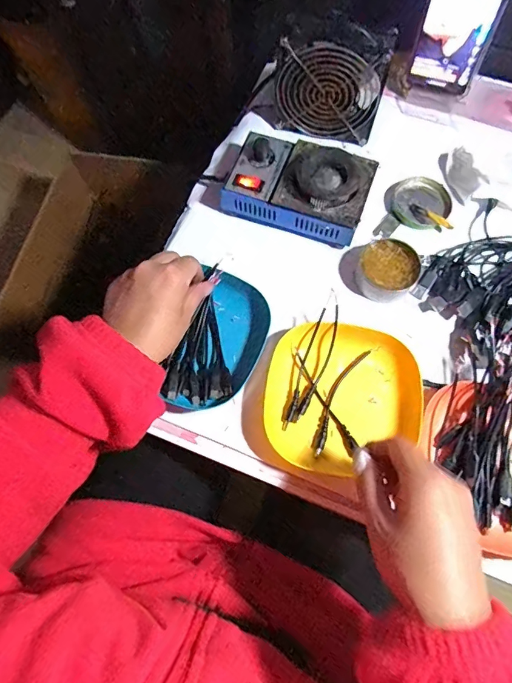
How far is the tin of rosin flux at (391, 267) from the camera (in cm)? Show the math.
Endpoints: (355, 270), (421, 270)
Physical span ≈ 6.9 cm
Span in the image = 421 - 355 = 66 px
Focal length ≈ 450 px
Distance = focal length × physical span / span in the image = 450 × 6.9 / 66 = 47.0 cm
